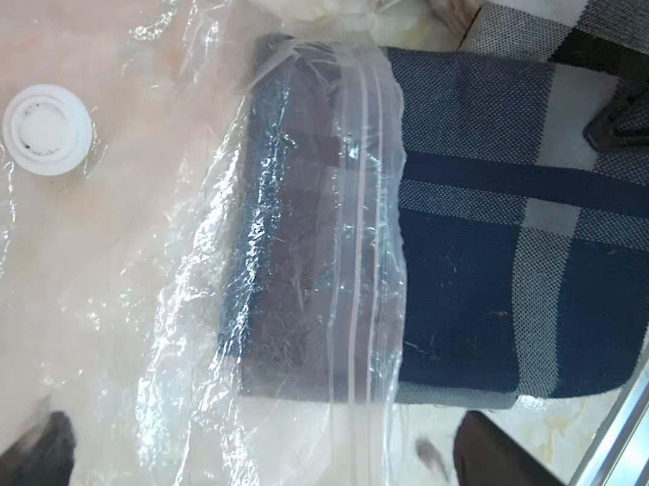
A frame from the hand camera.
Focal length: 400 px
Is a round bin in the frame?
no
Where in the image do you see the zip strip, and how far from the camera (in centimetres)?
(366, 223), 19 cm
I want the one farther from the camera, the valve cap or pixel (261, 460).
pixel (261, 460)
